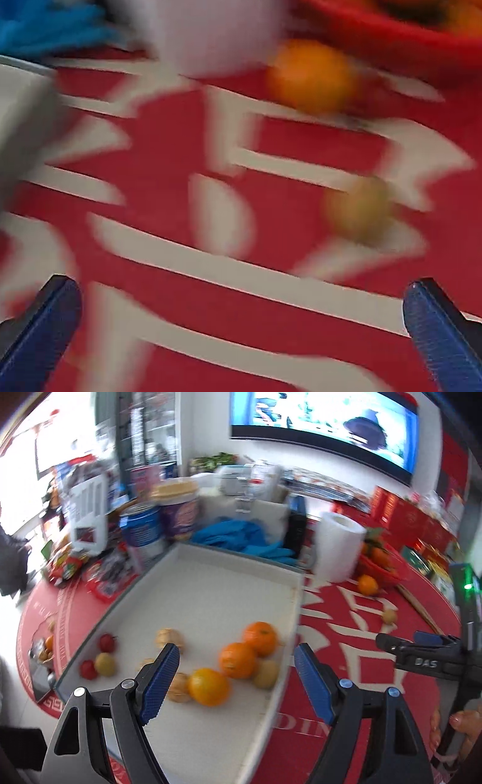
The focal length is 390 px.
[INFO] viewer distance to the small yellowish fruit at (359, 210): 14 cm.
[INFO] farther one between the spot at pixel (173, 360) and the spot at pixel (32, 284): The spot at pixel (32, 284).
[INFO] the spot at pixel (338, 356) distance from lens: 13 cm.
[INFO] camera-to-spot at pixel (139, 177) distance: 18 cm.
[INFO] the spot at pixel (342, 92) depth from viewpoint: 16 cm.
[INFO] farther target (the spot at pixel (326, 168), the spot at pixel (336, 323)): The spot at pixel (326, 168).
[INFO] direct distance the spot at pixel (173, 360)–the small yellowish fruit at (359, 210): 9 cm.
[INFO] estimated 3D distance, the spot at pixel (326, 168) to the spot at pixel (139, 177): 9 cm.
